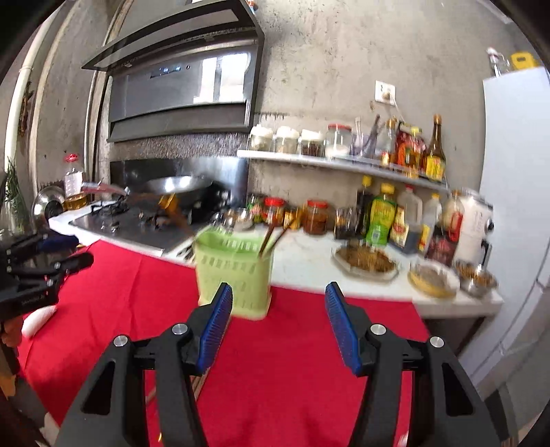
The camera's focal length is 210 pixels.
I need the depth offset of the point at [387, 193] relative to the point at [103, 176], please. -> -11.0 in
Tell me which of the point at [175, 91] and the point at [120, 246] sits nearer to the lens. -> the point at [120, 246]
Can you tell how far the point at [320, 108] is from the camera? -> 27.9 in
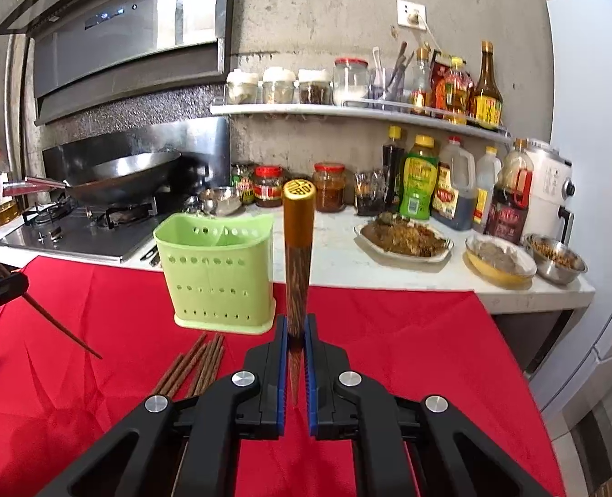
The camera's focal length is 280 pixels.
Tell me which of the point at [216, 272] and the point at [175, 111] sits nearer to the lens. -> the point at [216, 272]
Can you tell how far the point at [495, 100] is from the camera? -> 21.3 in
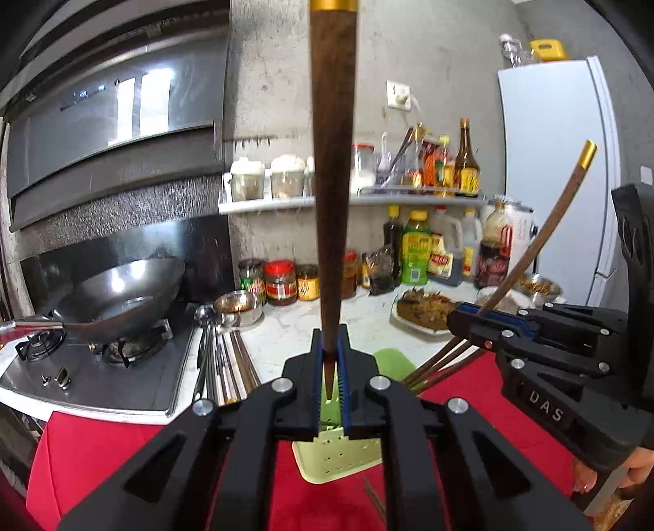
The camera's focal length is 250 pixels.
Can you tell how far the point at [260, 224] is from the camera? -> 26.2 in
